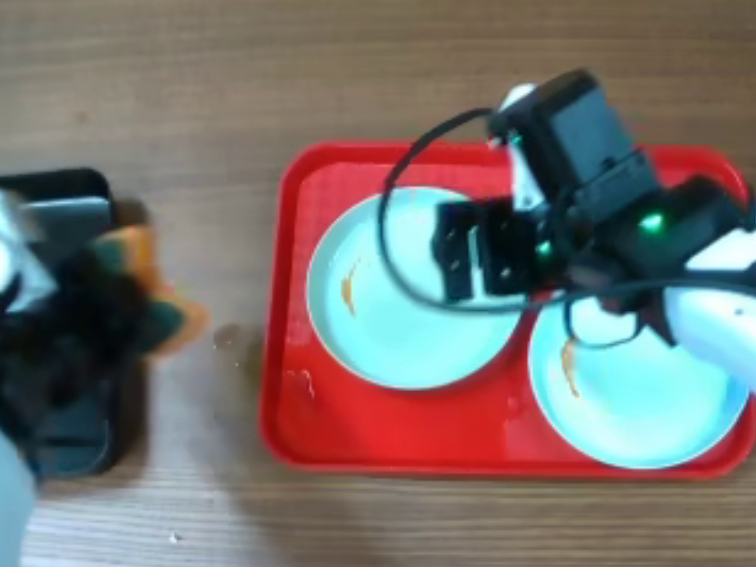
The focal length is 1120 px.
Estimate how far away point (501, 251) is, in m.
0.730
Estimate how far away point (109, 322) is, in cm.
70.9
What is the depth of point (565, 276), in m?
0.702
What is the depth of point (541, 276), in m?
0.733
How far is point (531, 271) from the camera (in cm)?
73.7
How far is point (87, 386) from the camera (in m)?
0.731
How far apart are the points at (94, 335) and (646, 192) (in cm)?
35.9
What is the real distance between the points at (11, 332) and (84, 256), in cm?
7.4
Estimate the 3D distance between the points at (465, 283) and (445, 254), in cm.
2.5
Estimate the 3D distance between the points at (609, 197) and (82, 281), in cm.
33.6
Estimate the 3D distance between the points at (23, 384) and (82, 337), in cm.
10.9
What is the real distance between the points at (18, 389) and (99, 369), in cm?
14.1
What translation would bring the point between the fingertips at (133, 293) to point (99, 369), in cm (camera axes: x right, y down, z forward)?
0.8, 5.7, -8.6
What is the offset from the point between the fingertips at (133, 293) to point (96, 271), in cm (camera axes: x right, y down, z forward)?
1.3, -0.5, -10.2
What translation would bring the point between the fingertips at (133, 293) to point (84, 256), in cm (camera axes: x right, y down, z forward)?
0.5, -1.4, -10.2
